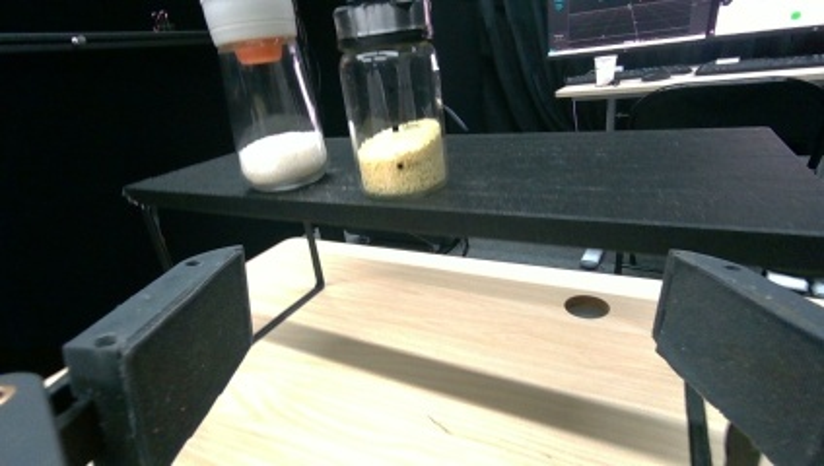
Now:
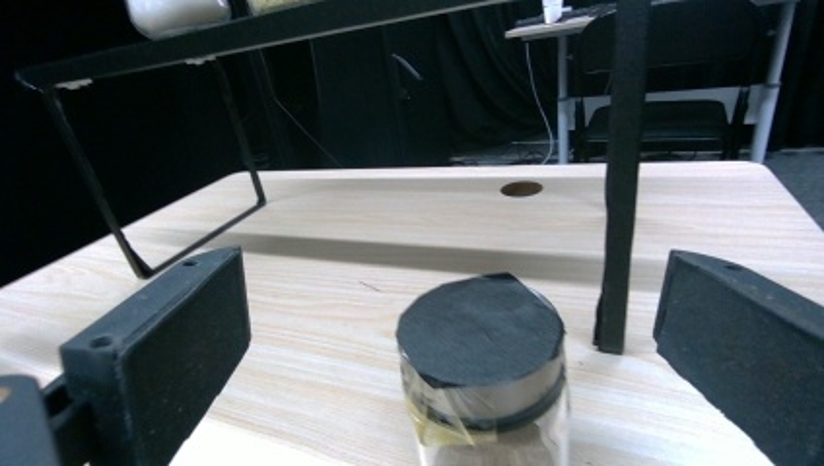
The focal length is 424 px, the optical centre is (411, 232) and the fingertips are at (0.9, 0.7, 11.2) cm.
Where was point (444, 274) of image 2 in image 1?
[515, 420]
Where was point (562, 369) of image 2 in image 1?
out of view
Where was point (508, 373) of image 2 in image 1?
out of view
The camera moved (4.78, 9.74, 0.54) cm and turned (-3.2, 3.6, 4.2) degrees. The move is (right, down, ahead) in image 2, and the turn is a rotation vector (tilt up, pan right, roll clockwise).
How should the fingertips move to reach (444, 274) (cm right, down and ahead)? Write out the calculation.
In image 1: (515, 420)
Lens distortion: small
With the camera's turn undone = (515, 420) rotated by (3.2, -3.6, -4.2) degrees = (497, 383)
Shift in y = 383 - 274 = 109 px
Pixels from centre = 383 - 232 = 151 px
Depth = (focal length * move down - pixels from centre * move ahead) / shift = (424 * 9.74 - 151 * 0.54) / 109 = (4129.76 - 81.54) / 109 = 4048.22 / 109 = 37.1 cm
Right of the camera = (x - centre x) * depth / focal length = (444 - 411) * 37.1 / 424 = 2.9 cm
Down from the camera = (y - centre y) * depth / focal length = (274 - 232) * 37.1 / 424 = 3.7 cm
From the fingertips = (right, down, depth) - fingertips = (2.9, 3.7, 37.1) - (0.9, 0.7, 11.2) = (2.0, 3.0, 25.9) cm
Between the fingers? no
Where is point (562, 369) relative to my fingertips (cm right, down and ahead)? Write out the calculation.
In image 1: out of view, so can't triangulate
Estimated depth ≈ 13.3 cm
Right of the camera = (x - centre x) * depth / focal length = (562 - 411) * 13.3 / 424 = 4.7 cm
Down from the camera = (y - centre y) * depth / focal length = (369 - 232) * 13.3 / 424 = 4.3 cm
From the fingertips = (right, down, depth) - fingertips = (4.7, 4.3, 13.3) - (0.9, 0.7, 11.2) = (3.8, 3.6, 2.1) cm
Between the fingers? no
